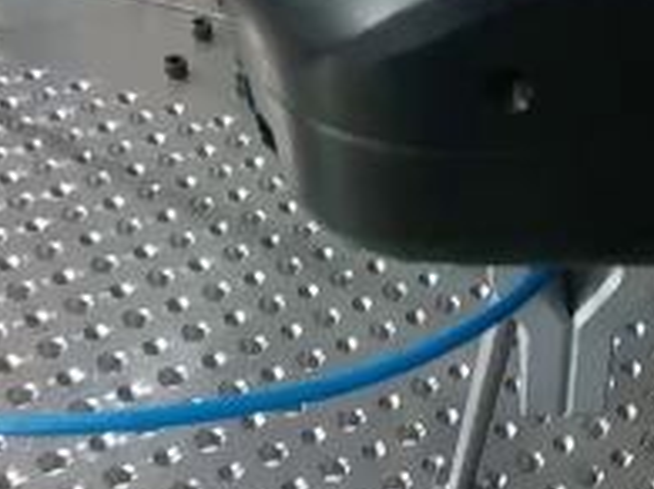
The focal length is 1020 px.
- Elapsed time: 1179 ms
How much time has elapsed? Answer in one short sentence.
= The elapsed time is 1179 ms.
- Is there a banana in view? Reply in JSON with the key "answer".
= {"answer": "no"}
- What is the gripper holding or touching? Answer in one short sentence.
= The gripper appears to be holding a blue cable.
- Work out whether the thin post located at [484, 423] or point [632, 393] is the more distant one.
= point [632, 393]
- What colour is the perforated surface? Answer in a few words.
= Silvery grey.
